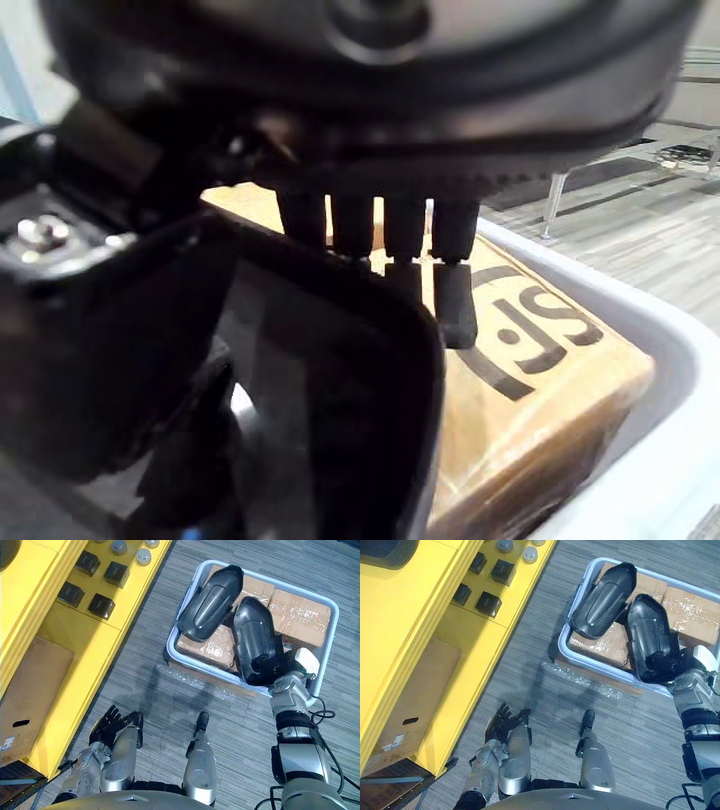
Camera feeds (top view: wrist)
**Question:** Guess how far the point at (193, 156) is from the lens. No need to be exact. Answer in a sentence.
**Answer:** It's roughly 6cm from the lens.

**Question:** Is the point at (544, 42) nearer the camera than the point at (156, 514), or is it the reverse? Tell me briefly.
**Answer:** The point at (544, 42).

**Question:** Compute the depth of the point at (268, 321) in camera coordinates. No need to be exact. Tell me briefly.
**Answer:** Depth: 12cm.

